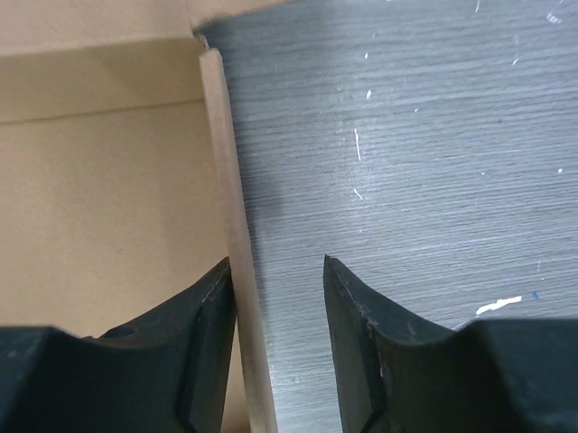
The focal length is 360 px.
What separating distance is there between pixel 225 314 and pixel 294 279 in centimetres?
9.7

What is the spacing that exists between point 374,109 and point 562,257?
163mm

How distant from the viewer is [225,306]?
4.48 inches

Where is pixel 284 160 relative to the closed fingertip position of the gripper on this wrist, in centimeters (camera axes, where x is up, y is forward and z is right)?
(4.8, 3.0, 0.2)

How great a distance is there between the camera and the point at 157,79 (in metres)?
0.160

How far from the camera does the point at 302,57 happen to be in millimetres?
162

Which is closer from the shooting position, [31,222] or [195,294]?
[195,294]

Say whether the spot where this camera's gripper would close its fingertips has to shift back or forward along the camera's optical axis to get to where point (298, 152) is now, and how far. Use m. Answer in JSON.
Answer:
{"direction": "forward", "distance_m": 0.030}

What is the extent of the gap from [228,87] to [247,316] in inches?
4.09

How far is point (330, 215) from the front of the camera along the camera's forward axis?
19.4 centimetres

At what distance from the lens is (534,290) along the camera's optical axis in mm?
233

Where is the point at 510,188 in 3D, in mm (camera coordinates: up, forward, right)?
(19, 201, 130)

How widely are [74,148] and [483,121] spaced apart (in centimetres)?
20.7

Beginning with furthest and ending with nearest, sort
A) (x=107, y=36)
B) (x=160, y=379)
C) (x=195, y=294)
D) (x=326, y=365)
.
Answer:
1. (x=326, y=365)
2. (x=107, y=36)
3. (x=195, y=294)
4. (x=160, y=379)

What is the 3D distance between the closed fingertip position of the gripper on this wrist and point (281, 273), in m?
0.057

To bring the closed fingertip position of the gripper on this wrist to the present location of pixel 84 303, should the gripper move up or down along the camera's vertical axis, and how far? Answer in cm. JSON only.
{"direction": "down", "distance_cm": 2.8}

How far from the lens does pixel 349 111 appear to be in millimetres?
174

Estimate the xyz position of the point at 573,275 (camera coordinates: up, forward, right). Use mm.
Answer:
(-36, 232, 192)

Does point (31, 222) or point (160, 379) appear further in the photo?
point (31, 222)

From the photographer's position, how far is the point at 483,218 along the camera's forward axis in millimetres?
207

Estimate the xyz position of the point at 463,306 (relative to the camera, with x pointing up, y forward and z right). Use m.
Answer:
(-0.056, 0.230, 0.118)

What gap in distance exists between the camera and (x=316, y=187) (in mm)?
187

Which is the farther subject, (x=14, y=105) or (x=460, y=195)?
(x=460, y=195)

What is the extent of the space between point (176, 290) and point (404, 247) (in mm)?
133

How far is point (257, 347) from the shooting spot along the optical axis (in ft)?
0.416

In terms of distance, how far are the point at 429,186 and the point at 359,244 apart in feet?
0.163

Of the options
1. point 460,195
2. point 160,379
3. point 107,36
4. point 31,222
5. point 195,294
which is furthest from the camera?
point 460,195
